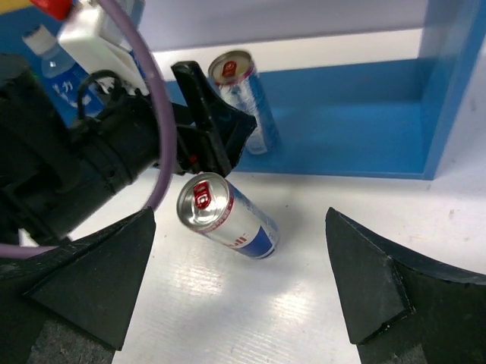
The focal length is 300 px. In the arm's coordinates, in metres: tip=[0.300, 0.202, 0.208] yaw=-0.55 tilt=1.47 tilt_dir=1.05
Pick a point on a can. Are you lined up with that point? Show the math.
Can: pixel (213, 208)
Spot straight below the gripper: (308, 301)
Offset right in the image ≈ -0.050 m
Offset up in the image ≈ 0.051 m
Image right, in the arm's axes = (cos(yaw), sin(yaw)) = (cos(-0.55), sin(-0.55)) = (0.853, -0.523)
Image up, in the arm's axes = (-sin(yaw), cos(yaw)) = (0.523, 0.853)
Move = offset right × image right + offset up × image up = -0.050 × (0.853, -0.523) + 0.051 × (0.523, 0.853) = (-0.016, 0.070) m
New position = tip + move = (0.300, 0.202) + (-0.016, 0.070) = (0.284, 0.272) m
Distance to move = √((-0.016)² + 0.070²) = 0.072 m
Lined up (within 0.02 m)? 0.072 ≥ 0.02, so no
